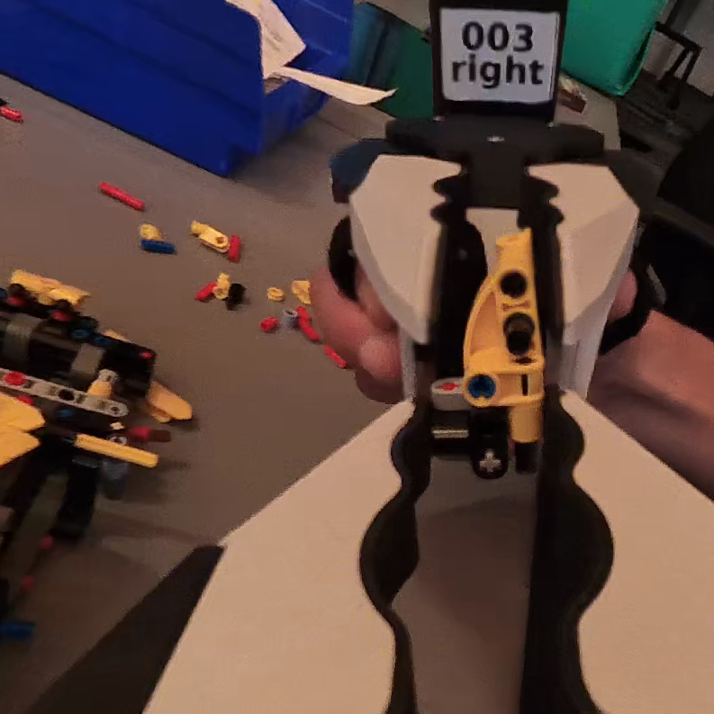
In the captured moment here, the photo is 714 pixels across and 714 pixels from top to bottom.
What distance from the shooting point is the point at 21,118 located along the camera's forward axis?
1.595 feet

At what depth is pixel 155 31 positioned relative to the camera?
1.564 ft

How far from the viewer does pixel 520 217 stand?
0.692 feet

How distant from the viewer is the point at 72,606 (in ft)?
0.793

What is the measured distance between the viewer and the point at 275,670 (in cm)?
7.5

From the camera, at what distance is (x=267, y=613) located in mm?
83
